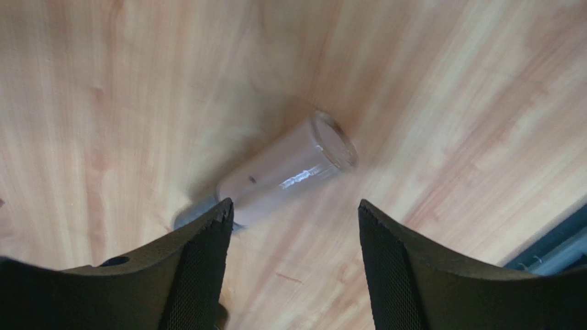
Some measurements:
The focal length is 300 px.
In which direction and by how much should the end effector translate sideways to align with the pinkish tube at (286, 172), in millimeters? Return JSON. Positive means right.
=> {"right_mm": -5}
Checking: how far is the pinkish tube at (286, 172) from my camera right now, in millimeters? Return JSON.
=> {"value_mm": 139}
